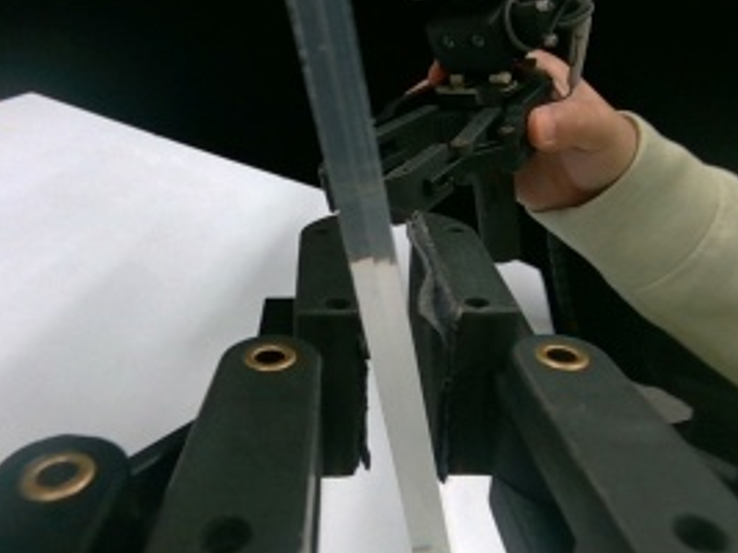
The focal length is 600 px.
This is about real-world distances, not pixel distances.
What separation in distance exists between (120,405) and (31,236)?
0.155m

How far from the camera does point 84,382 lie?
275 millimetres

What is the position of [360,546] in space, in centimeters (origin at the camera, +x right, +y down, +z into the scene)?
(-0.4, 11.2, 24.6)

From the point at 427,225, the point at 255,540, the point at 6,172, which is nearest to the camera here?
the point at 255,540

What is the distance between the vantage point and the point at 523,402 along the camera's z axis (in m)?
0.074

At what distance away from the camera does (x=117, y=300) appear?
0.334m

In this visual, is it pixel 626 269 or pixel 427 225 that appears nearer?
pixel 427 225

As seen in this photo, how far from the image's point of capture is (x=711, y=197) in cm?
35.3

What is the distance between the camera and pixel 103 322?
315 millimetres

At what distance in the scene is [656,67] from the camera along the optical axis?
89.6 centimetres

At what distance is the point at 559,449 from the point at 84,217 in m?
0.402

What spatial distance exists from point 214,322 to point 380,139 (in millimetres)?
140

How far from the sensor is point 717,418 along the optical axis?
477 mm

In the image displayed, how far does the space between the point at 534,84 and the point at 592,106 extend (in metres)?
0.035

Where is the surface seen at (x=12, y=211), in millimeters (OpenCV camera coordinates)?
(-230, -42, 378)

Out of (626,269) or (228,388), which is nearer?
(228,388)

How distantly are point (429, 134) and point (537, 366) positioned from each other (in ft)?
0.898

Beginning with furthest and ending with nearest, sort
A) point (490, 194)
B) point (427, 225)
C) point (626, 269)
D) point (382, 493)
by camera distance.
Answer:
1. point (626, 269)
2. point (490, 194)
3. point (382, 493)
4. point (427, 225)

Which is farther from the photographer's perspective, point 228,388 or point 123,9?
point 123,9

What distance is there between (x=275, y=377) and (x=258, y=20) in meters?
0.950

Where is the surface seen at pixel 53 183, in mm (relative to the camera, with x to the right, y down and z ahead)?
(-227, -67, 424)

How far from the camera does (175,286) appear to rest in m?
0.364

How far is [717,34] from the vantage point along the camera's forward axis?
2.832ft
